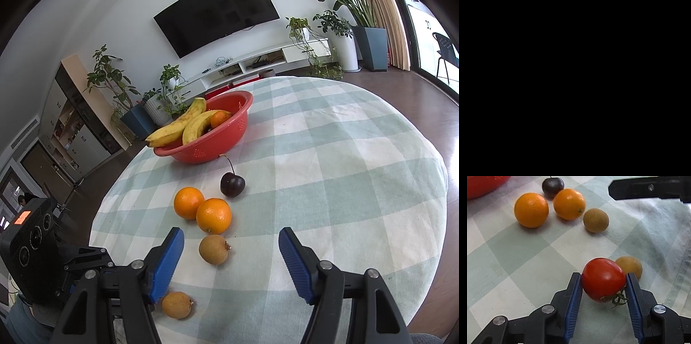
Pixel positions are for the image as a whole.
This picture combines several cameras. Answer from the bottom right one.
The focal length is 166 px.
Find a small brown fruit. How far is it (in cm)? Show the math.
Location: (630, 266)
Opposite edges: (616, 259), (642, 271)
Size in the image = sqrt((642 - 616)^2 + (271 - 259)^2) = 29 px
Actual size ≈ 2.7 cm
Distance from the camera = focal length * actual size / size in the image = 166 * 2.7 / 29 = 15.5 cm
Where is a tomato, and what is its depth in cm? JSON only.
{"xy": [603, 279], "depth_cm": 10.8}
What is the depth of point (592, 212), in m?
0.179
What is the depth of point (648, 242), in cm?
19.4
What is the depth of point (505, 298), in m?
0.123
